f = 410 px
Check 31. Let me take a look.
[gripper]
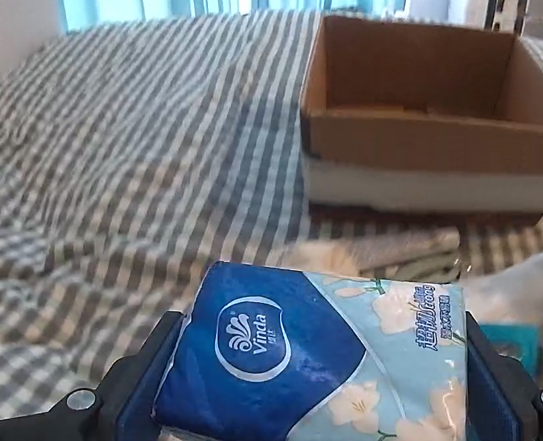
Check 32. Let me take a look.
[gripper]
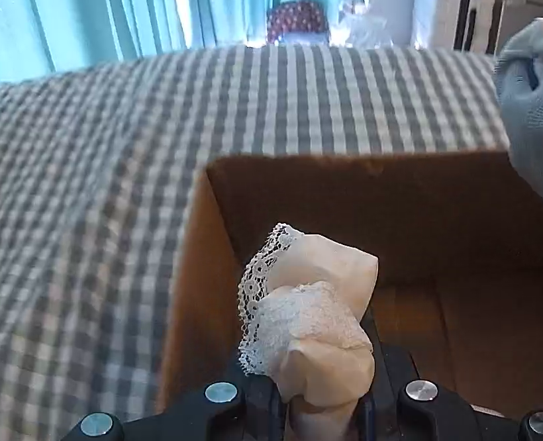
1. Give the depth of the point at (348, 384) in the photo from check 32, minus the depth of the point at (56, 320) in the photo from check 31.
-191 millimeters
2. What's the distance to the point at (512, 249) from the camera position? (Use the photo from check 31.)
around 306 millimeters
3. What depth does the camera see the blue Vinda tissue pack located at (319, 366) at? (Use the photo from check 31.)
around 89 millimeters
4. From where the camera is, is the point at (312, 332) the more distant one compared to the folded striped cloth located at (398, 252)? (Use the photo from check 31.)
no
